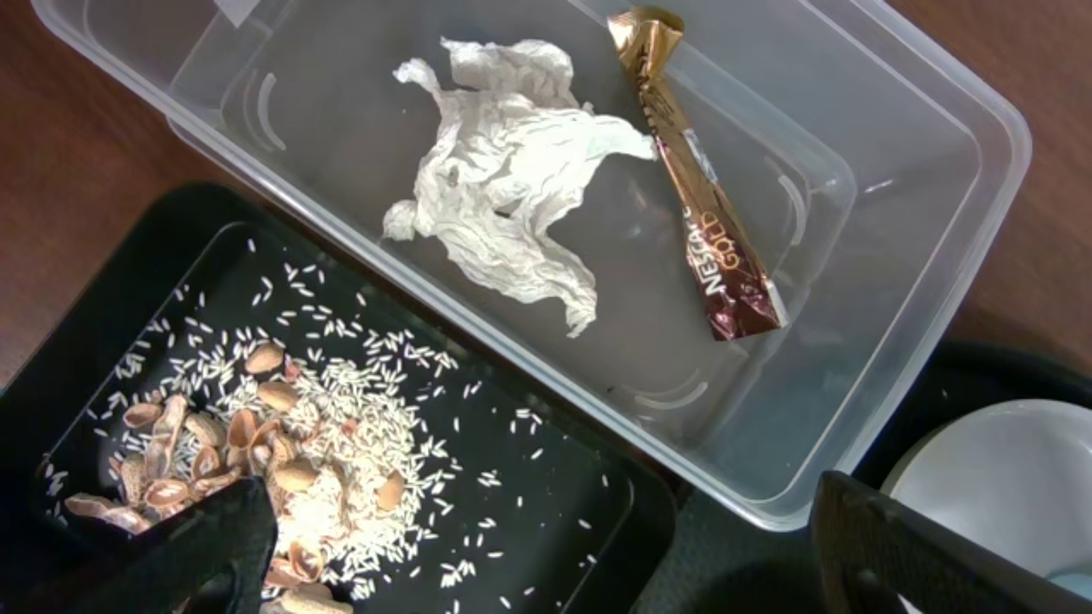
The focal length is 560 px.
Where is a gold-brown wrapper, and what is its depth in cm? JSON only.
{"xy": [700, 207], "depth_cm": 26.9}
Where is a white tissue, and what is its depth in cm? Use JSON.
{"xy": [504, 179], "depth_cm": 24.8}
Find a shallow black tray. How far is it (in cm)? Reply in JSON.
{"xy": [103, 341], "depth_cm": 25.6}
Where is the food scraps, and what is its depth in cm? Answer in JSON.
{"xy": [309, 442], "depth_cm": 26.6}
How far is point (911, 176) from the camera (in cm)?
25.4
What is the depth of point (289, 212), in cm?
27.5
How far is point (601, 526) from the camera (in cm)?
28.4
